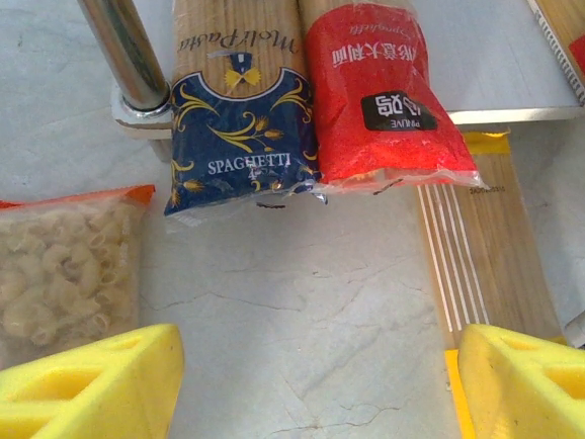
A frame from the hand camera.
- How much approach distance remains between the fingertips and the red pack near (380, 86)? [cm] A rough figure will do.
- 14 centimeters along the approach axis.
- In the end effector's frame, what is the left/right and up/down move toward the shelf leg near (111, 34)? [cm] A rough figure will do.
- You'd move 9 centimeters left and 6 centimeters up.
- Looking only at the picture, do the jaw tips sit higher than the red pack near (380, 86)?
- No.
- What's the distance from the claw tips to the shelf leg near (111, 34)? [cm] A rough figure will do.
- roughly 16 centimeters
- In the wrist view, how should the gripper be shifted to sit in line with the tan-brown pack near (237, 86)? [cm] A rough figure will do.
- That's 4 centimeters left and 3 centimeters up.
